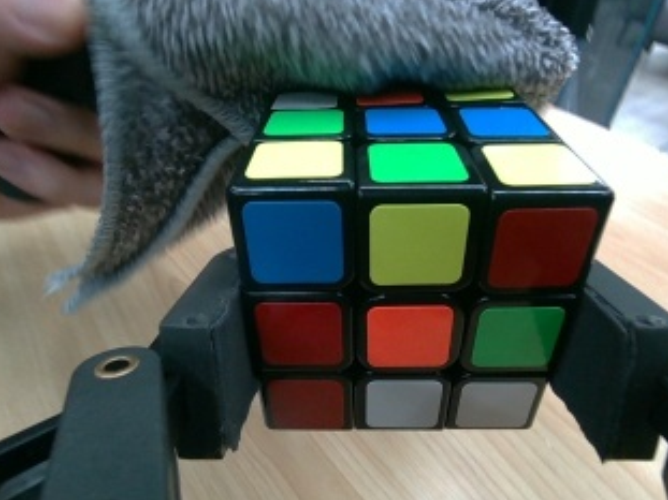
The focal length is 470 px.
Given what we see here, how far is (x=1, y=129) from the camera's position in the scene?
0.567 ft

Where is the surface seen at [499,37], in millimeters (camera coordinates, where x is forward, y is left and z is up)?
(95, -34, 44)

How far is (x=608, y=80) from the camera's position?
1662mm

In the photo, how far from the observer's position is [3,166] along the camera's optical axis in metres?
0.172

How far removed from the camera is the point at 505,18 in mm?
98

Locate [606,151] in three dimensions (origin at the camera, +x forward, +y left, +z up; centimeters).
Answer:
(44.8, -27.2, 9.8)

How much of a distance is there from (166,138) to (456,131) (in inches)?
3.30

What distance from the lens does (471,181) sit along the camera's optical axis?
66 mm

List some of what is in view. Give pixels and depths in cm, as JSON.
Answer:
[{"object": "scrambled puzzle cube", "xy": [417, 271], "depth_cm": 7.3}]

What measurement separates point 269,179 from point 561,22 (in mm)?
1475

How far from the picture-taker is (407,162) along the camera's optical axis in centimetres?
7.1

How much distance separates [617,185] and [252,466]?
37.8cm

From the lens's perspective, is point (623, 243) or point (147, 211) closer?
point (147, 211)

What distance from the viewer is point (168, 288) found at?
0.914 feet

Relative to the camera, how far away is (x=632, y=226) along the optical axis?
35.1 centimetres

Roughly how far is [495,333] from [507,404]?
18mm

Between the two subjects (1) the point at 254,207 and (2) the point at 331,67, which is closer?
(1) the point at 254,207

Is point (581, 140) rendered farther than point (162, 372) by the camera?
Yes
